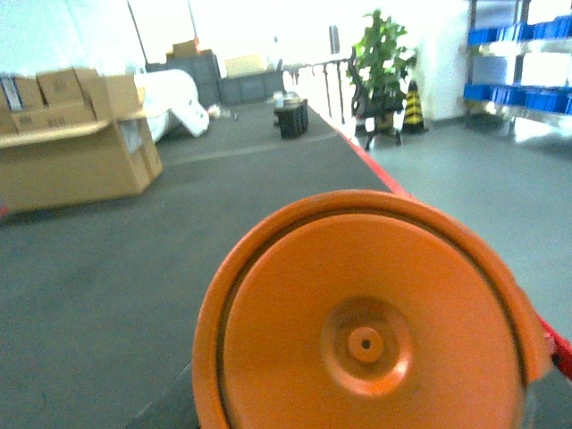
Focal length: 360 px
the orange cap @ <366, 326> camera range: 3 in.
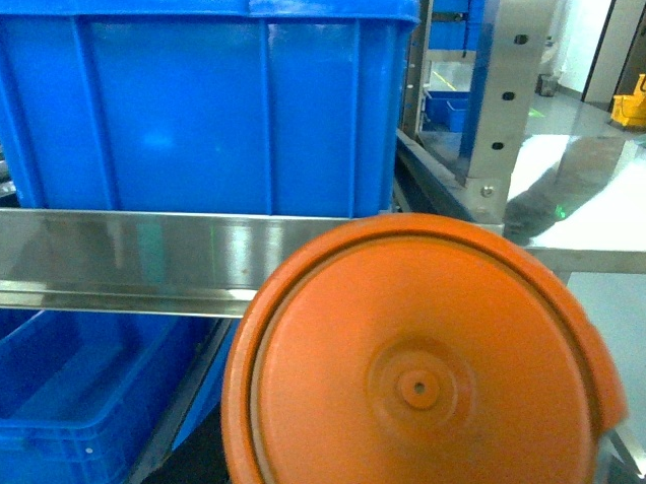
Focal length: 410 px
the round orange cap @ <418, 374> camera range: 4 in.
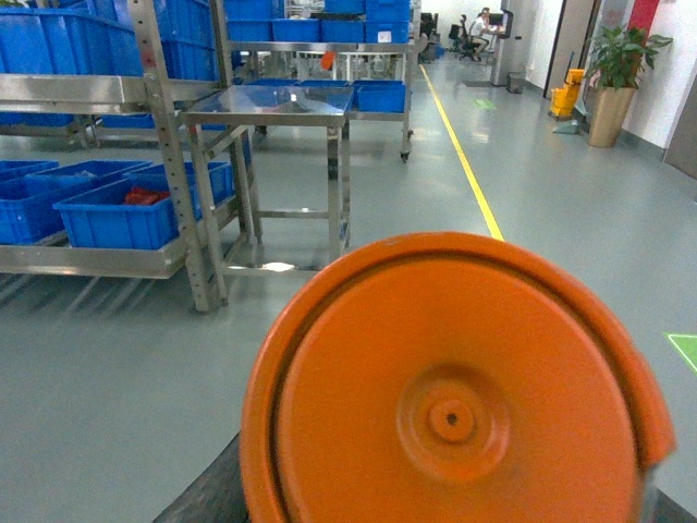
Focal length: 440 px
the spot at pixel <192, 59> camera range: 68 in.
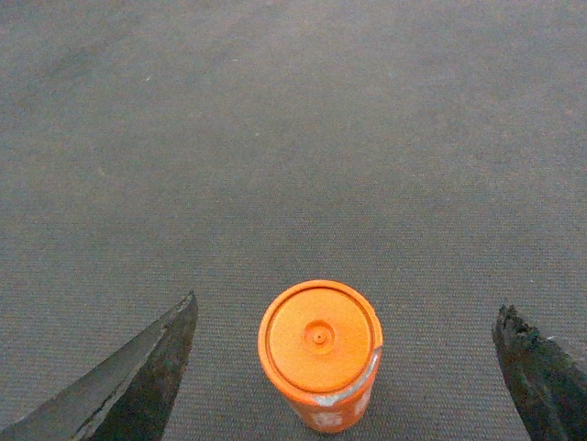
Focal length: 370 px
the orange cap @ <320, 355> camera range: 5 in.
